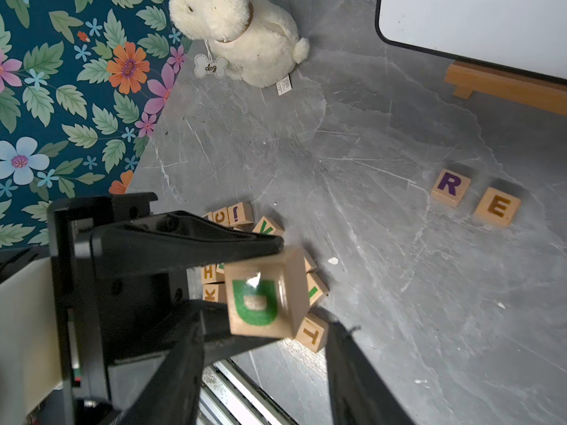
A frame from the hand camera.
Wiping the photo from its left edge toward its right edge, which gets reached sooner, the plush toy or the wooden easel?
the plush toy

One person says the wooden easel is left of the plush toy in the camera view; another says right. Which word did the correct person use: right or left?
right

Consider two claims. First: the block at pixel 266,281 is farther from the lens than the wooden easel. Second: the wooden easel is farther from the lens than the block at pixel 266,281. Which one is wrong, the first claim or the second claim?
the first claim

Scanning the photo from top to bottom, do you reach the block at pixel 266,281 after the wooden easel?
yes

If a printer prints this photo starting from its top edge, which of the plush toy or the block at pixel 266,281 gets printed first?
the plush toy

